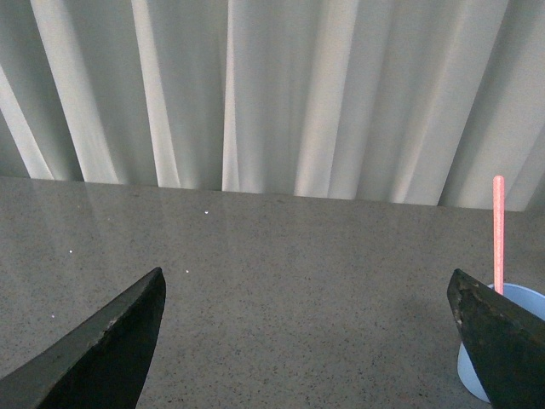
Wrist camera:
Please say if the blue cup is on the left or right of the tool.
right

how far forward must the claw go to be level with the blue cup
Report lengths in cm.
16.7 cm

